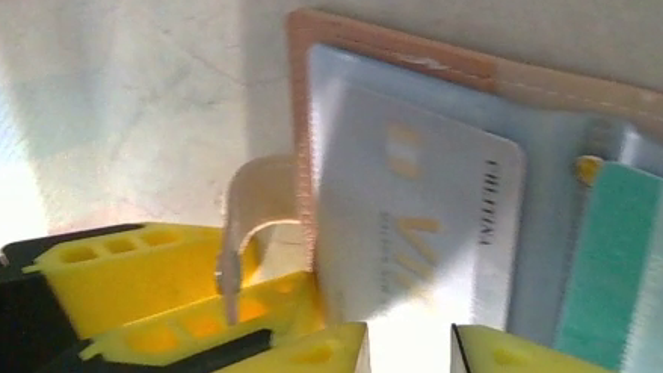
<question>Say how far the tool tip is from the grey-white card at pixel (410, 219). Measure in mm.</question>
<answer>~35 mm</answer>
